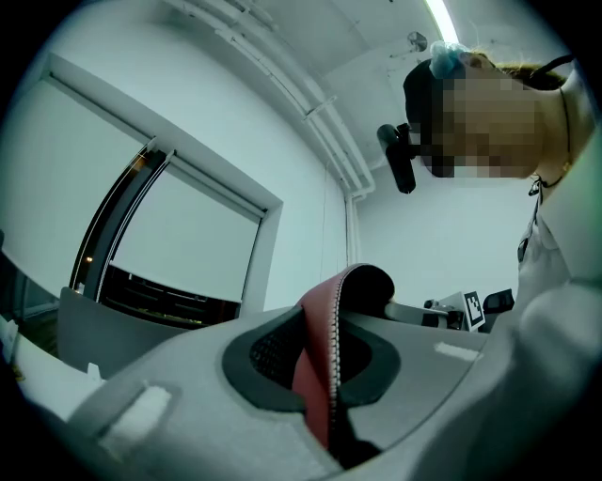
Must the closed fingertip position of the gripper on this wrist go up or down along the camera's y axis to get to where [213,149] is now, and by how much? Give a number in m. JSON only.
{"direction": "up", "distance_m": 0.502}

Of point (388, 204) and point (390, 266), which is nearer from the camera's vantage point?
point (390, 266)

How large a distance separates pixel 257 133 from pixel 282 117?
1.967 ft

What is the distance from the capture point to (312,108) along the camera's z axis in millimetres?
1072

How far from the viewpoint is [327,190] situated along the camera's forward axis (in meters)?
1.586

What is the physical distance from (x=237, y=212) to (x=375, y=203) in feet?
6.361

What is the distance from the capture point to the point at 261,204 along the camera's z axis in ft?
3.117

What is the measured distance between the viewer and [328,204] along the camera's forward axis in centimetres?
151.0

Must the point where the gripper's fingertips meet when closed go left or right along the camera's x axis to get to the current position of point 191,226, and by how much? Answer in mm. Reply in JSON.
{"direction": "left", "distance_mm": 570}

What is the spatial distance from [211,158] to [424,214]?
7.300ft

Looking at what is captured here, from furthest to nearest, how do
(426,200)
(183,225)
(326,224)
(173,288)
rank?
(426,200) > (326,224) > (183,225) > (173,288)

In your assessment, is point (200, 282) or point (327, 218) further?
point (327, 218)

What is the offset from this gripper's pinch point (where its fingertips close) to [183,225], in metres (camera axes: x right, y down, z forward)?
(-0.595, -0.118, 0.480)

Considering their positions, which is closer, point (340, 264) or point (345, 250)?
point (340, 264)

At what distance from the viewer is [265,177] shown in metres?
0.838

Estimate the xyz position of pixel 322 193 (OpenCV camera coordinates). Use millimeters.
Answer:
(216, -472, 1440)

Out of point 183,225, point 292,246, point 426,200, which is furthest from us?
point 426,200

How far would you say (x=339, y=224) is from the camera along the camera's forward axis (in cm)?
162.4

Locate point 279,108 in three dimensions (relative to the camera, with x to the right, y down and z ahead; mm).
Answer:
(-230, -1388, 1184)

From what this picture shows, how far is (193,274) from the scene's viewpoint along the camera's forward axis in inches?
23.10

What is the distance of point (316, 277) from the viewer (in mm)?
1054

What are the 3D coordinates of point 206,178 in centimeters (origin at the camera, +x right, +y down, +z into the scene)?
(-54.3, -34.4, 68.9)

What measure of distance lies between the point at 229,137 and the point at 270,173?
0.338 metres

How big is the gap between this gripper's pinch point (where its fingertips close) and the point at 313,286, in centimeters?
94.4

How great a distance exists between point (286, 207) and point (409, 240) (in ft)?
5.062

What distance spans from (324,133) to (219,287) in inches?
64.81

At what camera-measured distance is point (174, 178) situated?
56.6cm
